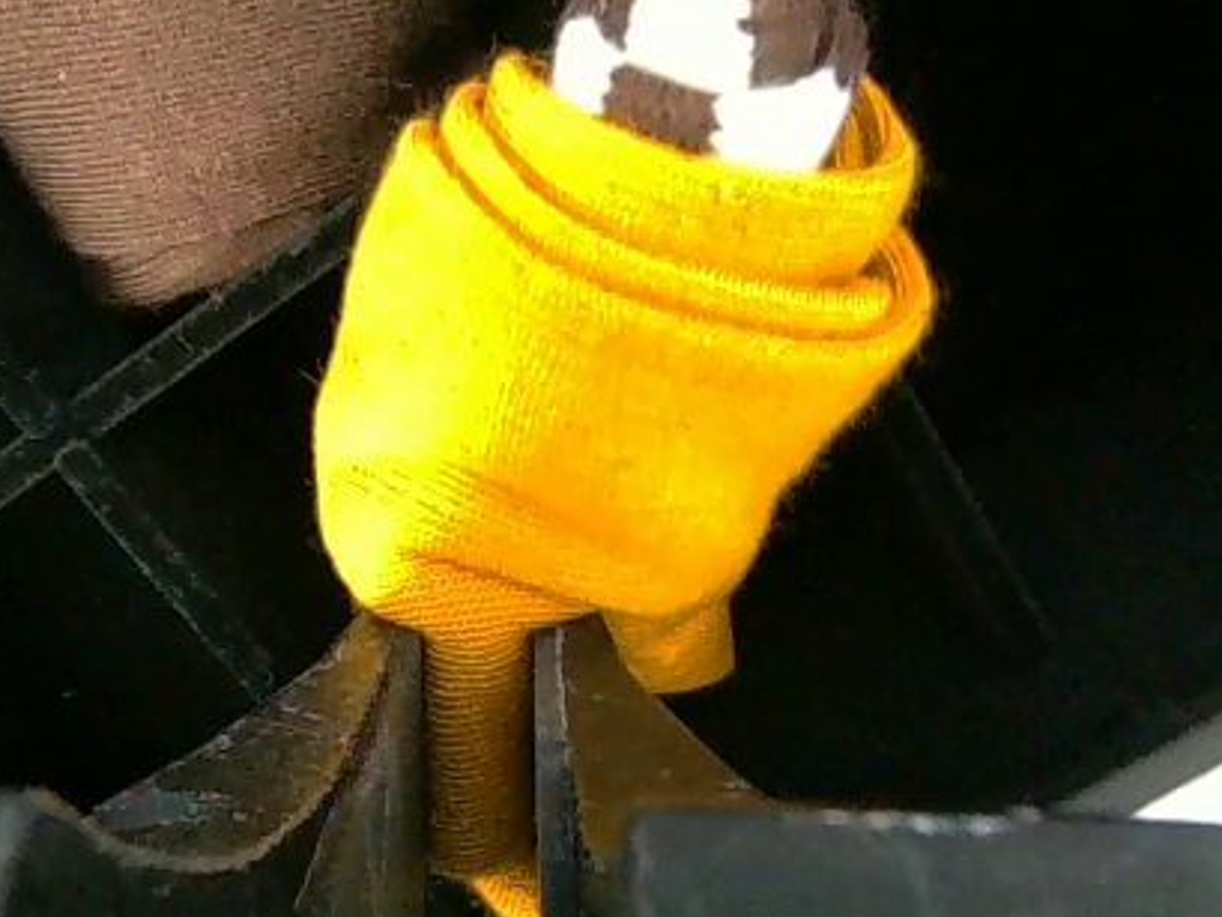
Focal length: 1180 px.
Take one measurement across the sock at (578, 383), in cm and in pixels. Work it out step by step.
Real size ≈ 4.4 cm
Edge pixels: (355, 255), (777, 498)
Size in the image = √((777 - 355)² + (498 - 255)²) = 487 px
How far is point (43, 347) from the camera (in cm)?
12.7
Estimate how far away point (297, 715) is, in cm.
9.5
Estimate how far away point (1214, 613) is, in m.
0.12
